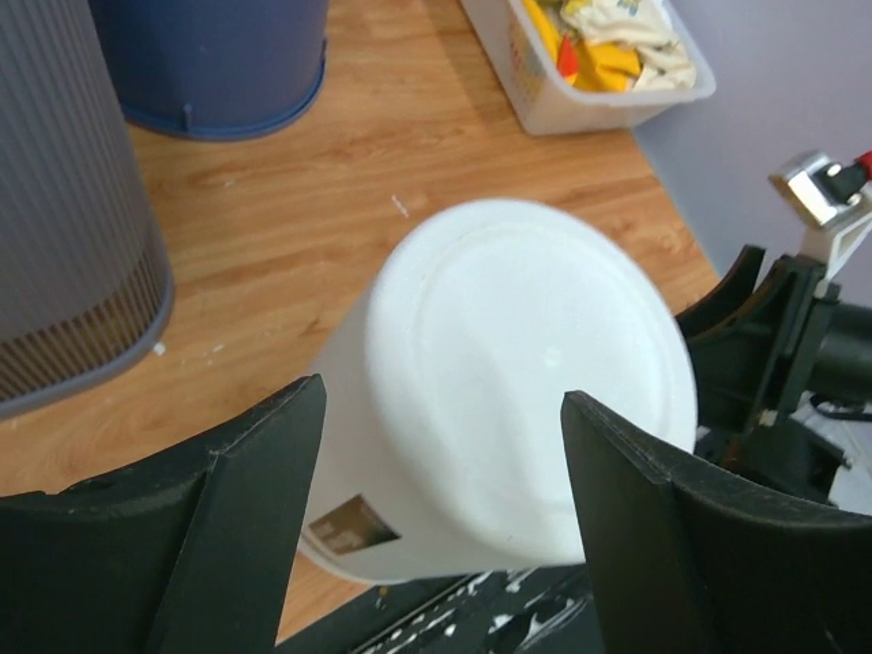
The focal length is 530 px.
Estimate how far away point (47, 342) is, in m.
0.28
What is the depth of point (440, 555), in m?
0.22
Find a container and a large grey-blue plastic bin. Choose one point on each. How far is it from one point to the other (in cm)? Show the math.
Container: pixel (504, 307), depth ≈ 21.8 cm
Large grey-blue plastic bin: pixel (200, 68), depth ≈ 40.5 cm
Difference across the image ≈ 28.6 cm
Depth difference = 40.5 - 21.8 = 18.7 cm
Straight-line distance = √(difference across the image² + depth difference²) = √(28.6² + 18.7²) = 34.2 cm
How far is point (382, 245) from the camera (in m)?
0.50
